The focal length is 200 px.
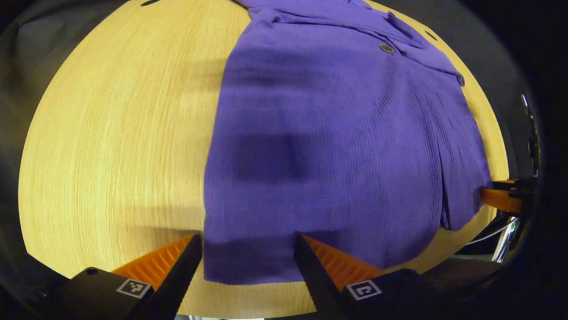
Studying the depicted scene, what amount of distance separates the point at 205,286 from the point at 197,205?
0.084 metres

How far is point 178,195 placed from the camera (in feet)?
0.439

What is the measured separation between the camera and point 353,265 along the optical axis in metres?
0.099

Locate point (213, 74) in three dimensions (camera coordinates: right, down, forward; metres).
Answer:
(-0.067, -0.099, 0.170)

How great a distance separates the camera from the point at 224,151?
147 mm

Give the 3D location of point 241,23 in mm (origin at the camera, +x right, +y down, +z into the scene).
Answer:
(-48, -220, 207)

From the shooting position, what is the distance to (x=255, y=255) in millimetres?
133

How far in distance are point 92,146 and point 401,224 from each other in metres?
0.323

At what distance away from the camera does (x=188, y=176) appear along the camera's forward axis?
0.457 ft

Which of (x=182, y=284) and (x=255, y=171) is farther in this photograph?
(x=255, y=171)

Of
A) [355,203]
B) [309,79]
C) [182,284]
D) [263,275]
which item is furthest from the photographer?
[309,79]

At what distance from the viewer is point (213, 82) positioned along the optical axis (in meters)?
0.167

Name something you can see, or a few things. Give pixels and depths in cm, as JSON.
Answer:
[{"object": "round wooden table", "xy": [115, 135], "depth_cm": 13.7}, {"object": "purple ribbed cardigan", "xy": [334, 141], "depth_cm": 16.2}]

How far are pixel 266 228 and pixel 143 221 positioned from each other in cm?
10.3

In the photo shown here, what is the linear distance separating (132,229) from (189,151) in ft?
0.313

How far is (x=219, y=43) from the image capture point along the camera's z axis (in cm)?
18.8

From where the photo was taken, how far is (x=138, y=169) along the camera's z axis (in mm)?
133

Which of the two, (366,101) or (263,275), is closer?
(263,275)
